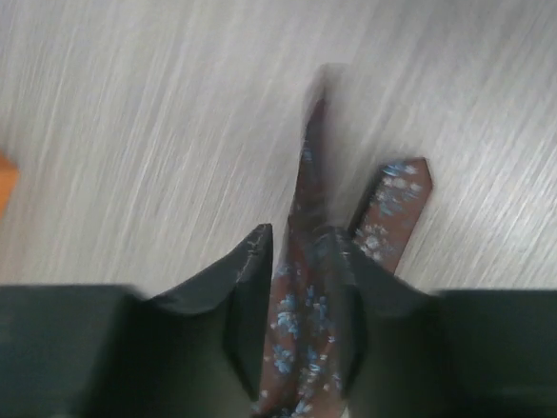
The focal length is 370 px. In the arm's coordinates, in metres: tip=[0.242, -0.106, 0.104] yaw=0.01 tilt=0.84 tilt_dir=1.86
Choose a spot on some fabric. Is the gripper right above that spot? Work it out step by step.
Fabric: at (301, 381)
Spot straight below the gripper: (342, 210)
Error right in the image ≈ -0.024 m
Error up in the image ≈ -0.113 m
Image right, in the arm's axes = (cos(yaw), sin(yaw)) = (cos(0.01), sin(0.01)) = (1.000, 0.010)
Image up, in the arm's axes = (-sin(yaw), cos(yaw)) = (-0.010, 1.000)
Move = error right * image right + error up * image up = -0.024 * (1.000, 0.010) + (-0.113) * (-0.010, 1.000) = (-0.023, -0.113) m
Goal = tip + move = (0.242, -0.106) + (-0.023, -0.113) = (0.219, -0.219) m
Distance to move = sqrt((-0.023)^2 + (-0.113)^2) = 0.115 m
Lined up (within 0.02 m)? 0.115 >= 0.02, so no
